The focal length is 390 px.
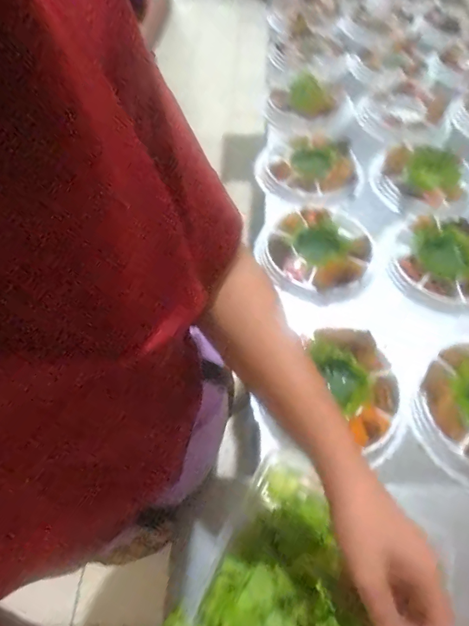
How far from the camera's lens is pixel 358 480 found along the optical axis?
28.3 centimetres

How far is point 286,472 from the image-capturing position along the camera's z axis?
1.663ft

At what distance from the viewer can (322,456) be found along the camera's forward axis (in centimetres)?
29.6

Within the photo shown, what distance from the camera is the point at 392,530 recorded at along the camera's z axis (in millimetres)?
268

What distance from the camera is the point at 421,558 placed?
26.1 cm

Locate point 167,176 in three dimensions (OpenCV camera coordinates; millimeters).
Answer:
(-53, -109, 312)

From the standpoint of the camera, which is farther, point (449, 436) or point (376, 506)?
point (449, 436)

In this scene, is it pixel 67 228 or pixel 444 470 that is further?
pixel 444 470

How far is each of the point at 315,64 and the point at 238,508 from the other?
115.7 cm

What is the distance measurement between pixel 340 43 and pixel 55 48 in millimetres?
1117

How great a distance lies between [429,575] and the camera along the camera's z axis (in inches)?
10.14

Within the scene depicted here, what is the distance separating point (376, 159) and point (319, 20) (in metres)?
0.603

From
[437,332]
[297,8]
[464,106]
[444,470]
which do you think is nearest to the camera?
[444,470]

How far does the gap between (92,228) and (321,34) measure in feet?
3.795

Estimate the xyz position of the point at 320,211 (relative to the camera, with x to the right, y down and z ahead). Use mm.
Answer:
(165, -193, 728)

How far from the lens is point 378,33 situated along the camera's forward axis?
1.193 m

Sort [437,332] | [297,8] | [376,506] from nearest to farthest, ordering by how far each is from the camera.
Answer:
[376,506] < [437,332] < [297,8]

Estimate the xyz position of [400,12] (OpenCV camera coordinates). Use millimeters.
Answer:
(580, -1044, 1303)

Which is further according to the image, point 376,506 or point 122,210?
point 122,210

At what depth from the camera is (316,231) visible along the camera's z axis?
71.8 centimetres

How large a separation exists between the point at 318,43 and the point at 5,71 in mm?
1142

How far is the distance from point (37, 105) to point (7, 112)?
0.025m

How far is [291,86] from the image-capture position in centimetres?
106.8
